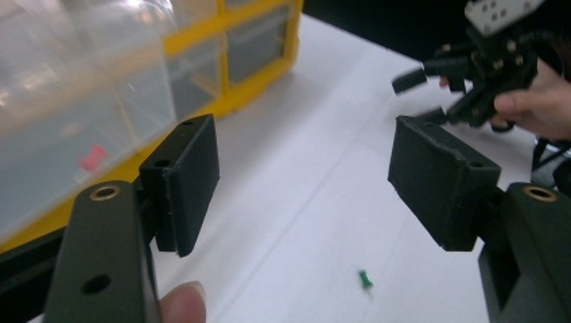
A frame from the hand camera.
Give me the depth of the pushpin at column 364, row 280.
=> It's 0.250 metres away.
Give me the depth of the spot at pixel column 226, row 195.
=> It's 0.290 metres away.
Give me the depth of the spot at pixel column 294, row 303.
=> It's 0.234 metres away.
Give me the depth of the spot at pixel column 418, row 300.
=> It's 0.247 metres away.
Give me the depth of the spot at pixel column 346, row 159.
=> It's 0.342 metres away.
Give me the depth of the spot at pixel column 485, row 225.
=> It's 0.078 metres away.
